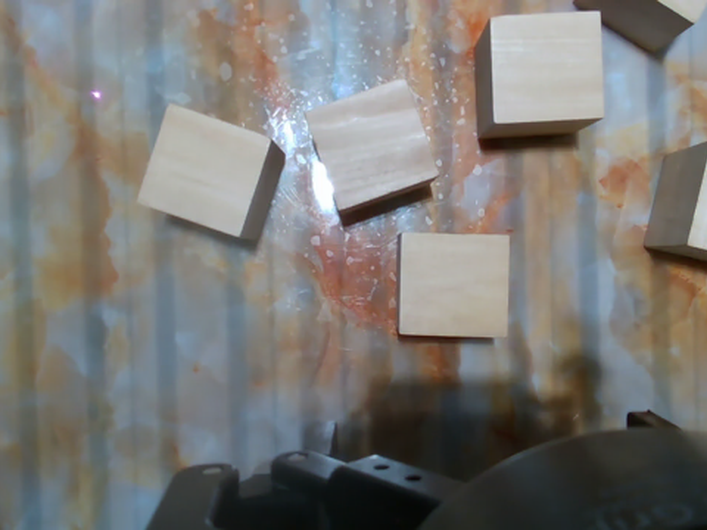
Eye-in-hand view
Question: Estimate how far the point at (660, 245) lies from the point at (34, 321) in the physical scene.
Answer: It comes to 39.4 centimeters.

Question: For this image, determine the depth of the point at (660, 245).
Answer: It's about 40.0 centimeters away.

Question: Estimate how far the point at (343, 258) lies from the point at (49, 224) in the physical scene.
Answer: 19.0 centimeters

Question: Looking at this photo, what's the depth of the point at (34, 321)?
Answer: 43.2 centimeters or so.

